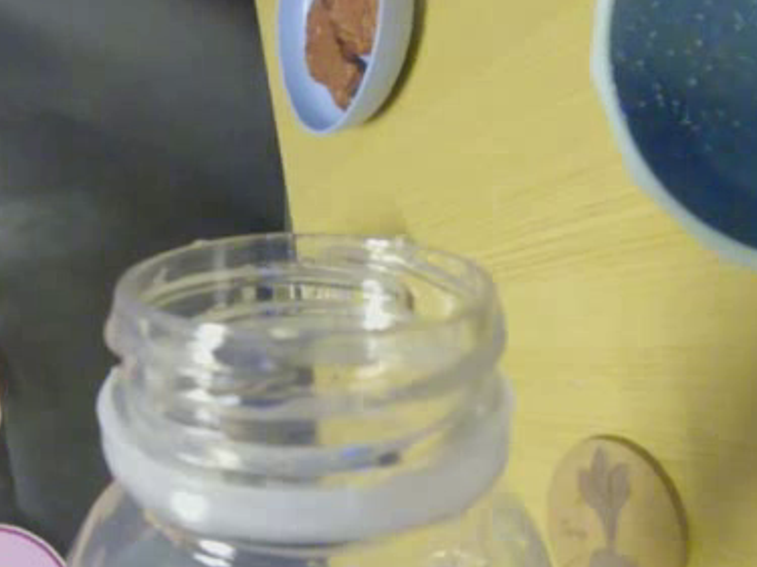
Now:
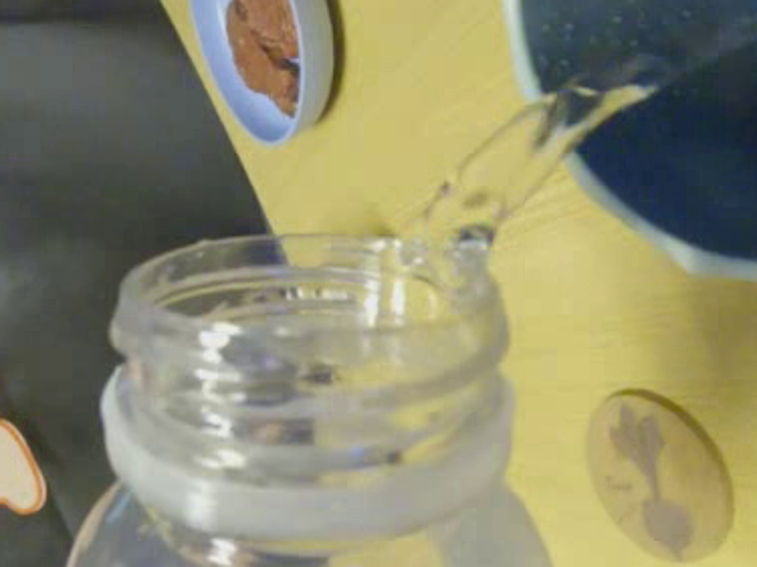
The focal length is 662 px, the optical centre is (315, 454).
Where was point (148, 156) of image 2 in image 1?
[192, 124]
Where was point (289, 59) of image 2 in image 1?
[359, 55]
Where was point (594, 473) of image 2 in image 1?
[552, 515]
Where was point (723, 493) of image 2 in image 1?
[679, 551]
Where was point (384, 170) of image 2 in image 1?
[421, 178]
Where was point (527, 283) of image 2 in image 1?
[525, 311]
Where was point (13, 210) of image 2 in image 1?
[48, 146]
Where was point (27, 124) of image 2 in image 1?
[89, 66]
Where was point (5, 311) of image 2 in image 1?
[10, 240]
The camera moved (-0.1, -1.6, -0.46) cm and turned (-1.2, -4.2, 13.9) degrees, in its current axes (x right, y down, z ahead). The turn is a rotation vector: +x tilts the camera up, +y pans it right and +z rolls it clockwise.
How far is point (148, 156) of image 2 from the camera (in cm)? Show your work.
Same point in image 1: (192, 124)
Lens distortion: too large to triangulate
Depth ≈ 63.8 cm
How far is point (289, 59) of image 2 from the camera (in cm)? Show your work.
Same point in image 1: (359, 55)
Lens distortion: too large to triangulate
Depth ≈ 34.3 cm
